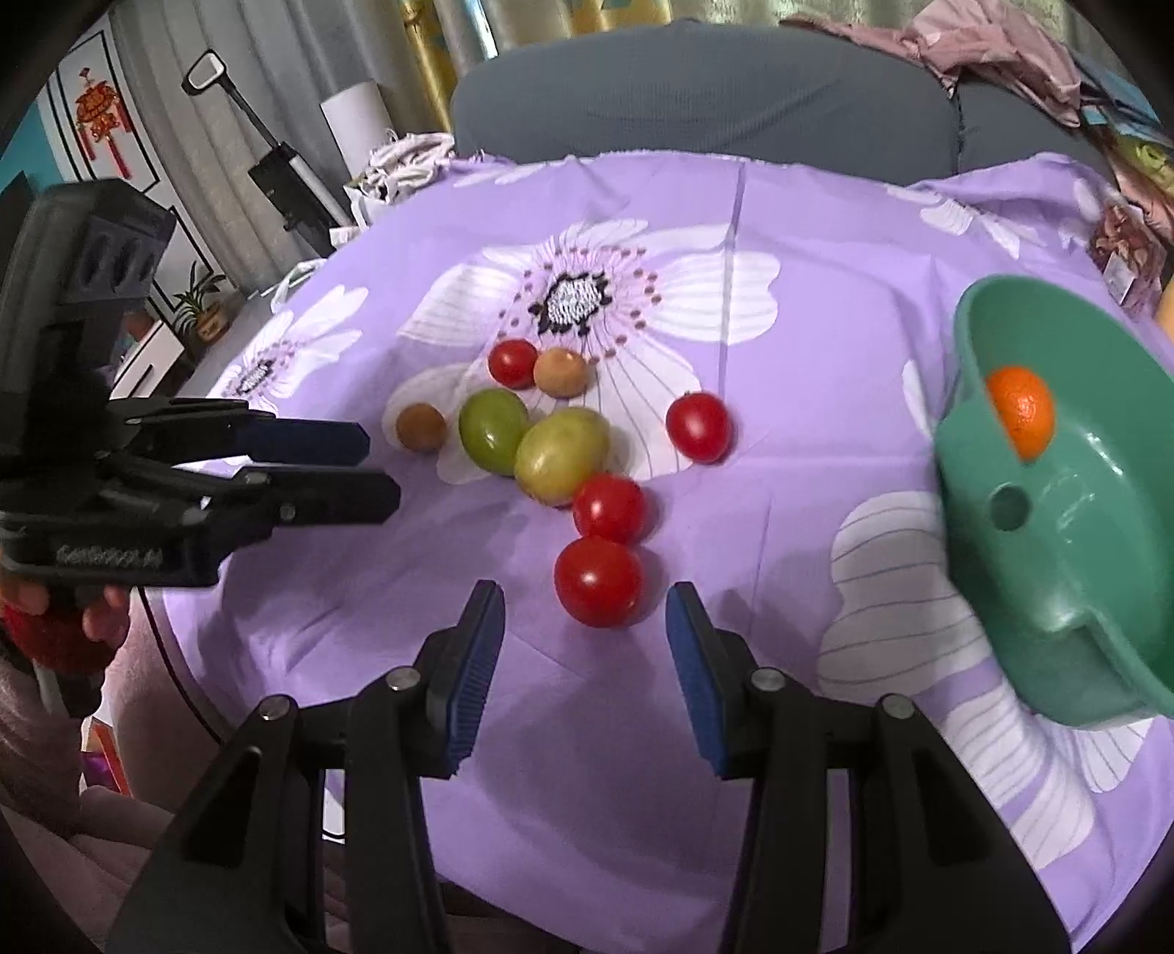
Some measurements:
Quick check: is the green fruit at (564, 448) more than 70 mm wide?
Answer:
no
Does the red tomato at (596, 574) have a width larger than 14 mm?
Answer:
yes
